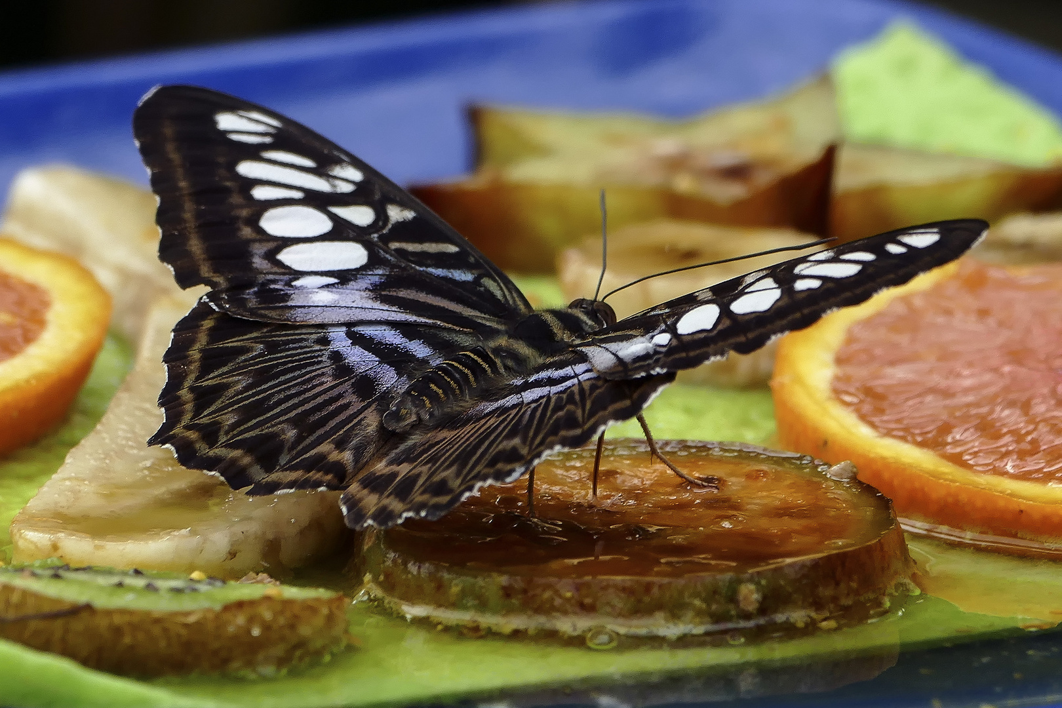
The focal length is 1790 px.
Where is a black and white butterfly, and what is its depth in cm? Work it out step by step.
Location: (414, 322)
Edge pixels: (178, 284), (962, 252)
Span in pixels = √((962 − 178)² + (284 − 252)²) = 785 px
True span ≈ 7.2 cm
Distance from the camera = focal length × true span / span in pixels = 1790 × 7.2 / 785 = 16.4 cm
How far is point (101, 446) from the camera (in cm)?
17.3
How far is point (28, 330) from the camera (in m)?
0.190
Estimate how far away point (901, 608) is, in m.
0.157
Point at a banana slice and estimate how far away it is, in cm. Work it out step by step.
Location: (164, 495)
Edge pixels: (61, 469), (342, 539)
Span in pixels = √((342 − 61)² + (539 − 469)²) = 290 px
True span ≈ 2.6 cm
Distance from the camera = focal length × true span / span in pixels = 1790 × 2.6 / 290 = 16.0 cm
